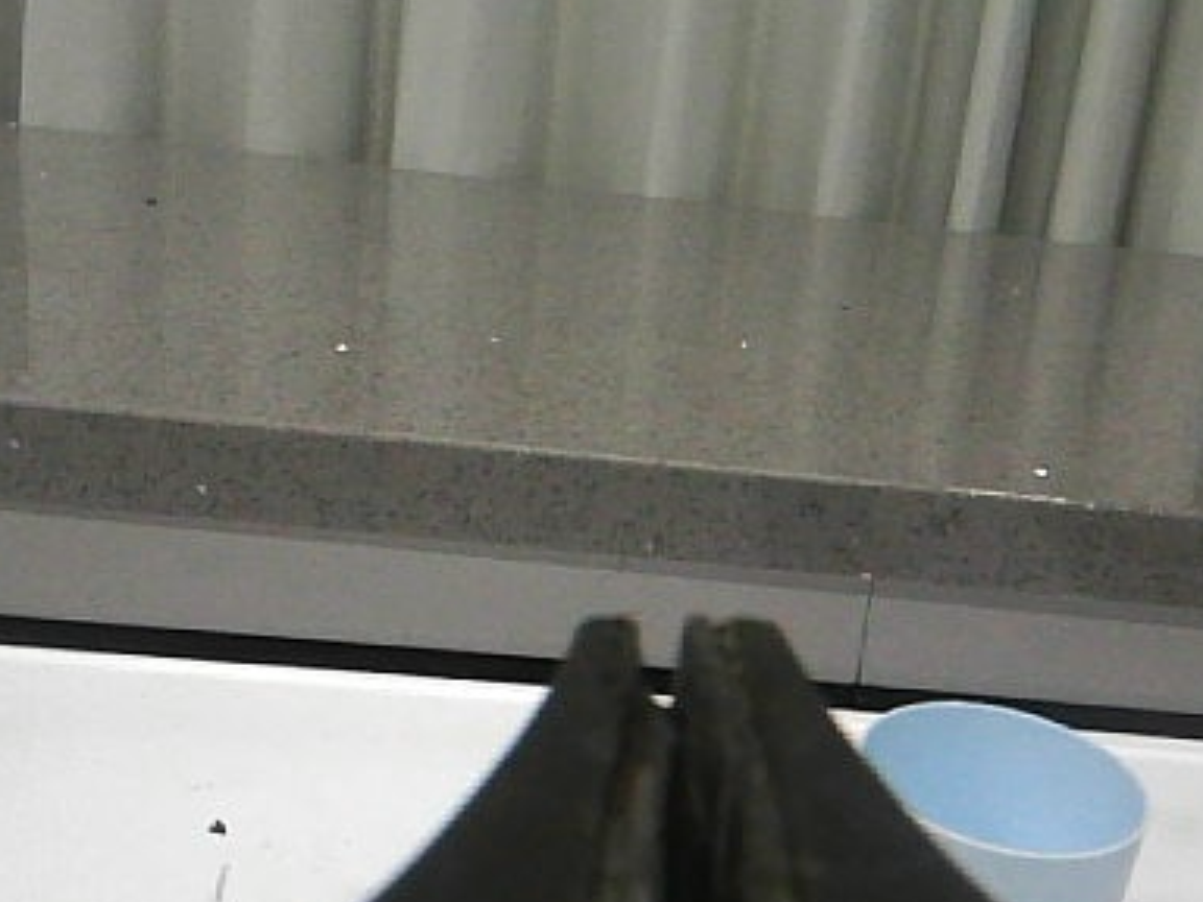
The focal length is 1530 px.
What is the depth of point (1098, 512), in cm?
58.8
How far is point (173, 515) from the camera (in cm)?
57.9
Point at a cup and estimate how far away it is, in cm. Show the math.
Position in the image: (1022, 800)
Endpoints: (929, 703), (1119, 894)
Apparent span = √((1119 − 929)² + (894 − 703)²) = 269 px
Real span ≈ 7.6 cm
Depth = focal length × real span / apparent span = 1530 × 7.6 / 269 = 43.2 cm
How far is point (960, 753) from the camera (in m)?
0.440
